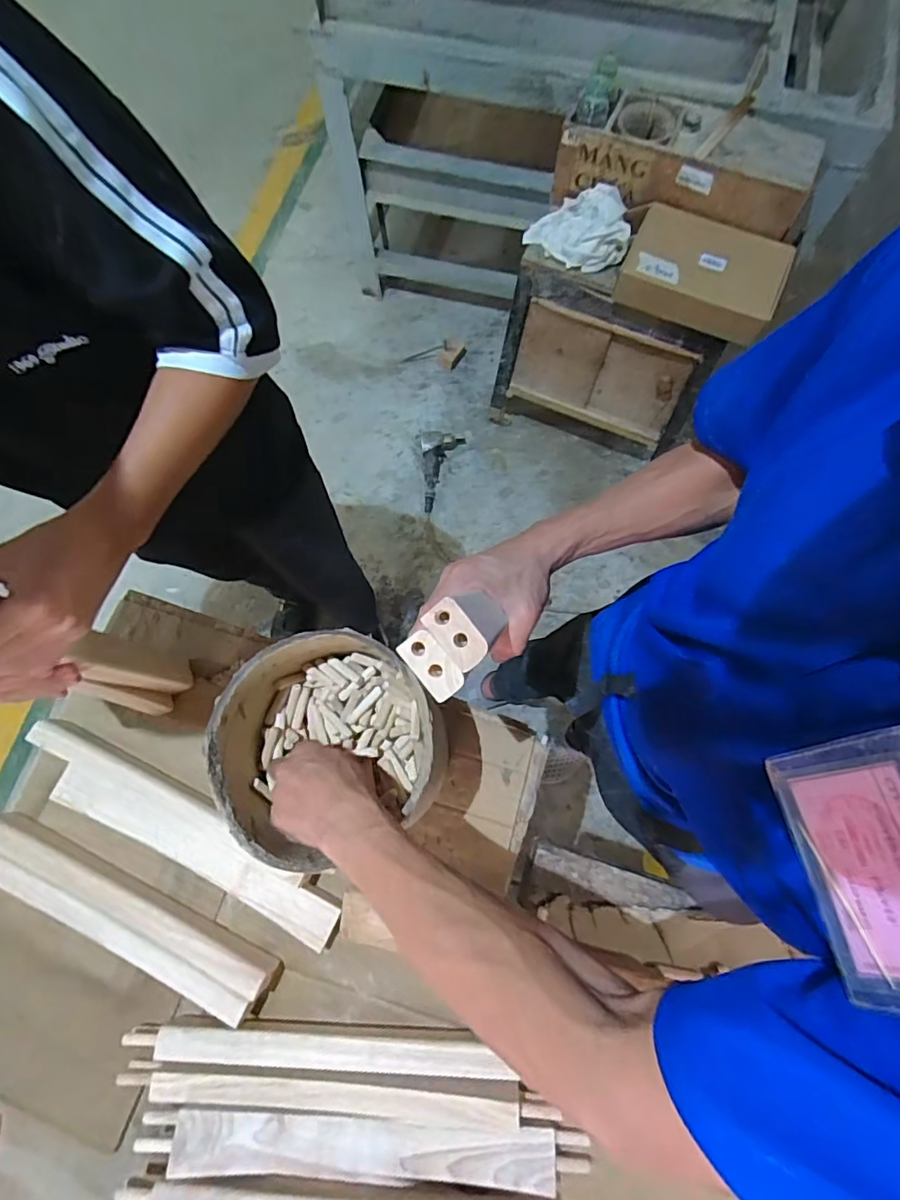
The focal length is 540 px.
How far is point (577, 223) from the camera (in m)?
1.07
